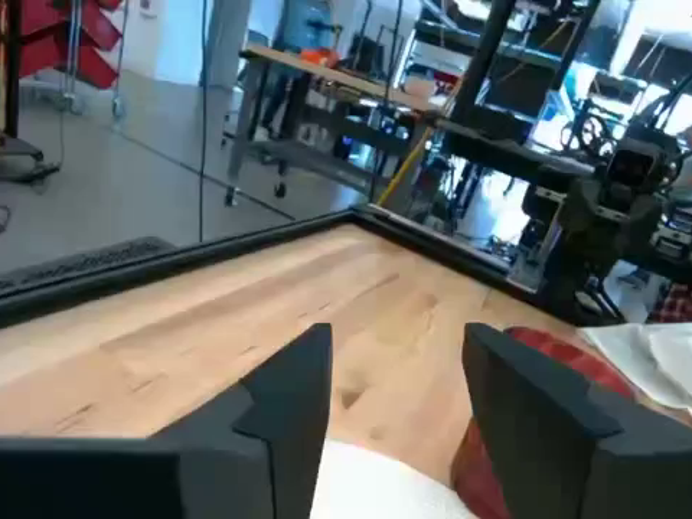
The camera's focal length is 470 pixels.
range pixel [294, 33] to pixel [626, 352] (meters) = 3.69
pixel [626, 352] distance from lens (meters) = 0.59
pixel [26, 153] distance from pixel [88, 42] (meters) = 1.73
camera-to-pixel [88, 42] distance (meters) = 3.94
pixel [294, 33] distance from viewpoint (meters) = 3.67
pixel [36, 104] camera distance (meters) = 3.99
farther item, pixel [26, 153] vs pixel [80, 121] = pixel [80, 121]
